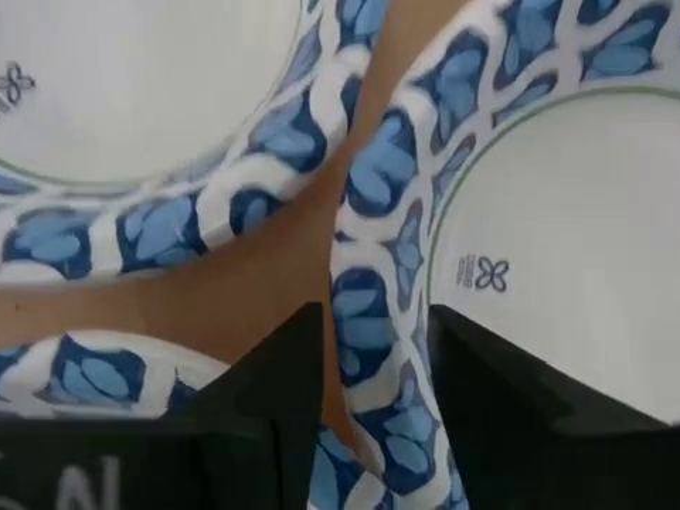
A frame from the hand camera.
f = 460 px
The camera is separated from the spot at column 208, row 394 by 65 millimetres.
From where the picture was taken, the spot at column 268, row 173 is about 107 millimetres away.
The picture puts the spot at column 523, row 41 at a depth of 122 millimetres.
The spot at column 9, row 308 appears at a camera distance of 145 millimetres.
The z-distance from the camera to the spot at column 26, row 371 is 99 millimetres.
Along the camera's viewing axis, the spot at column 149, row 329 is 146 millimetres out.
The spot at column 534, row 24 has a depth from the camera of 120 millimetres.
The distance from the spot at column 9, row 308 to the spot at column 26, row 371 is 60 millimetres.
